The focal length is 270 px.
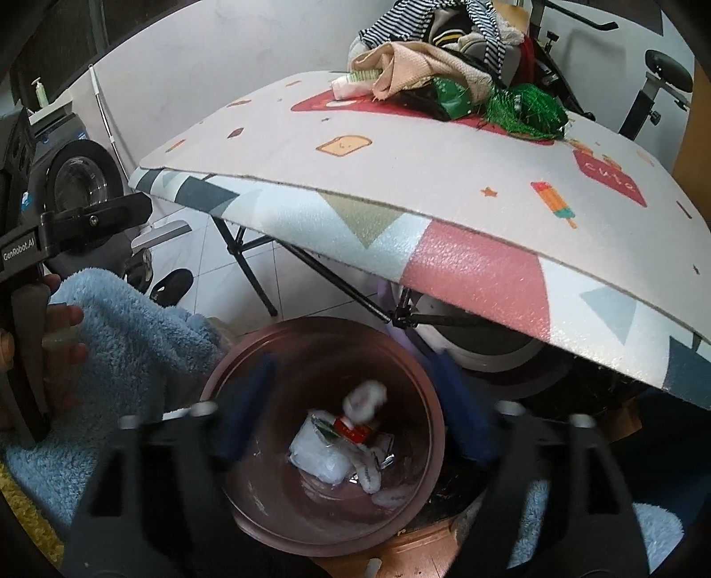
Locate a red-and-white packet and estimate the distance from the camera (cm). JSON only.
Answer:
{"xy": [353, 429], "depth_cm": 38.3}

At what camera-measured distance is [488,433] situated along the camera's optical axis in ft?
0.23

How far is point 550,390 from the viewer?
361 mm

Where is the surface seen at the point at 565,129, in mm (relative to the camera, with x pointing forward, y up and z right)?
(258, 224, 303)

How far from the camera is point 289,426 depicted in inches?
16.17

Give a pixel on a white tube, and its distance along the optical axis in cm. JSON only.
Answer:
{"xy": [351, 87], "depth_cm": 32.7}

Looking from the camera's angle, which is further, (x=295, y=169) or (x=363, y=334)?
(x=363, y=334)

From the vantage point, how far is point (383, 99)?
295 mm

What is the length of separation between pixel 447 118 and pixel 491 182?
13.7 centimetres

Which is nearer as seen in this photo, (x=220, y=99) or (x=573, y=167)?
(x=573, y=167)

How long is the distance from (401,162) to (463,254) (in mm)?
103

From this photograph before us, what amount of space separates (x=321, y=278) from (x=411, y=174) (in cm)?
62.5

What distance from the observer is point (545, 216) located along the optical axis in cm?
14.5

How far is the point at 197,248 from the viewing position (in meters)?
0.96

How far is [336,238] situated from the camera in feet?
0.53

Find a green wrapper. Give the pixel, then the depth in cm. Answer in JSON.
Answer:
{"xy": [453, 96], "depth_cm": 24.7}

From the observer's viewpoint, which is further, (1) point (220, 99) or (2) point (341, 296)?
(1) point (220, 99)

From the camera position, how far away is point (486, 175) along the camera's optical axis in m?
0.18

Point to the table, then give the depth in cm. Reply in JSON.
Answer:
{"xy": [400, 169], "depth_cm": 19.1}

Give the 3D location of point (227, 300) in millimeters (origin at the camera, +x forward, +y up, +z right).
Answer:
(780, -48, -396)
